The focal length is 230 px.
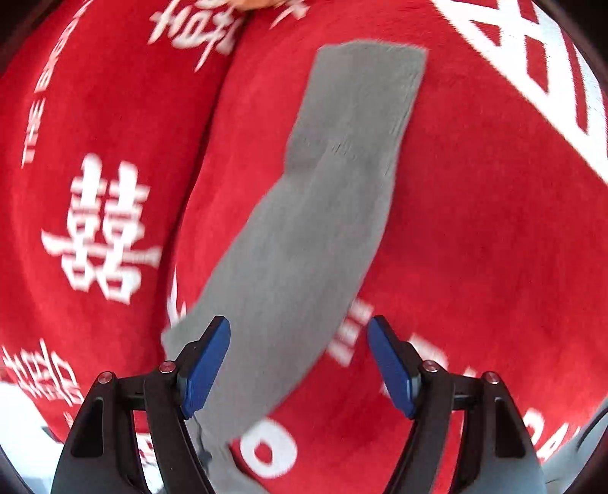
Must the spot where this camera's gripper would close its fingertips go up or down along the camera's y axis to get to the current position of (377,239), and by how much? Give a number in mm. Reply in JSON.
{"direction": "up", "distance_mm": 46}

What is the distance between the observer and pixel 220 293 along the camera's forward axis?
193 millimetres

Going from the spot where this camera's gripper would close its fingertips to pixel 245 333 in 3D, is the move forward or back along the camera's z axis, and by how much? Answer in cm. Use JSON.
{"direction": "forward", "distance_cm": 4.3}

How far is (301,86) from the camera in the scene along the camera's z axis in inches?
5.68

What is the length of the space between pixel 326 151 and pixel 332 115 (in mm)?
26

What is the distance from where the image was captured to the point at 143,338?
33.5cm

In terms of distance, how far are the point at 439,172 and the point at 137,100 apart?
1.037ft

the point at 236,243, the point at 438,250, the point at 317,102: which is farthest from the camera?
the point at 236,243

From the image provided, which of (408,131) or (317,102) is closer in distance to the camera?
(408,131)

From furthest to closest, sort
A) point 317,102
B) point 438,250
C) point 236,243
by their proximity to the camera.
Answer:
point 236,243 > point 317,102 > point 438,250

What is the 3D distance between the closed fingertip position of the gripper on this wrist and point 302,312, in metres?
0.014

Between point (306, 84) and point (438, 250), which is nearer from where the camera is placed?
point (438, 250)

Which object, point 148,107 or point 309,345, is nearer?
point 309,345

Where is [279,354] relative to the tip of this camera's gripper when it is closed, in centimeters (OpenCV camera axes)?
(-1.4, 3.1, 2.3)

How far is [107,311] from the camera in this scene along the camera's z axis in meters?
0.269

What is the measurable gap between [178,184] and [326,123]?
21.8cm

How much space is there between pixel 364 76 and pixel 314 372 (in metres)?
0.187

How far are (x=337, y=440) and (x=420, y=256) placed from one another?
0.417 ft

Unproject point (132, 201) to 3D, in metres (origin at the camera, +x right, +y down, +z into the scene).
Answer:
(-0.205, -0.069, 0.232)

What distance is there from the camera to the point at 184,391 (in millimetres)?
63

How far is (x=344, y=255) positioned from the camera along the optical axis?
127 mm

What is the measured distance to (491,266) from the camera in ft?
0.258

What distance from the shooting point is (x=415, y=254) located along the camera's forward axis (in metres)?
0.103

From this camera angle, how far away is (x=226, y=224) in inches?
8.07

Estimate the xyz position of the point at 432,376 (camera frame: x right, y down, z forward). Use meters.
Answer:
(0.047, 0.042, 0.064)

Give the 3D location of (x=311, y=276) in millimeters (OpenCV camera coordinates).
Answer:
(8, 12, 139)

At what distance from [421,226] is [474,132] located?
0.057 meters
